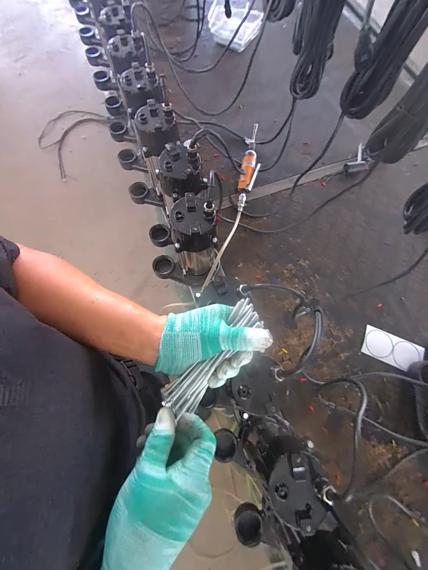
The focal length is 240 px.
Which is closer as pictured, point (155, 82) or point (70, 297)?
point (70, 297)

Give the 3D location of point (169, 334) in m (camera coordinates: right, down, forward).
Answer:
(-0.050, 0.056, 0.272)

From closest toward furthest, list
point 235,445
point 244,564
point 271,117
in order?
point 235,445 < point 271,117 < point 244,564

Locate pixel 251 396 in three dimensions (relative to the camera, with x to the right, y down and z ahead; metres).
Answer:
(0.055, 0.163, 0.350)

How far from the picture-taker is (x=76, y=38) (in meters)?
1.857

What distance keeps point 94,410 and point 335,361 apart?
53.7 centimetres

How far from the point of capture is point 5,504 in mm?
160

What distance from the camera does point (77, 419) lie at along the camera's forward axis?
0.761ft

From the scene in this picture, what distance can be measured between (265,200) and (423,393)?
2.013 ft

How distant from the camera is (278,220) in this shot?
0.709 meters

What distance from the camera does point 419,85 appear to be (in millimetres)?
301

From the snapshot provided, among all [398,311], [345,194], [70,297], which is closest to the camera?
[70,297]

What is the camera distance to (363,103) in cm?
40.6

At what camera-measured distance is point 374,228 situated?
0.710 metres

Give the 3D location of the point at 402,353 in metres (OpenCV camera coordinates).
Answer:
(0.458, 0.167, 0.585)

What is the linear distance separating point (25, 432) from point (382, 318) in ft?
2.334

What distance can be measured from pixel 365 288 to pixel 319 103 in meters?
0.674

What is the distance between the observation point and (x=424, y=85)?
29.7cm

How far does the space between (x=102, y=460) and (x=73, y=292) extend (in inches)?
7.48

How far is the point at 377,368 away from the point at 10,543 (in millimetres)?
672

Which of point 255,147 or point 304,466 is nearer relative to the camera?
point 304,466

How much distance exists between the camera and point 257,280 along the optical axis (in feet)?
2.126

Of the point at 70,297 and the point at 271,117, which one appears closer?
the point at 70,297
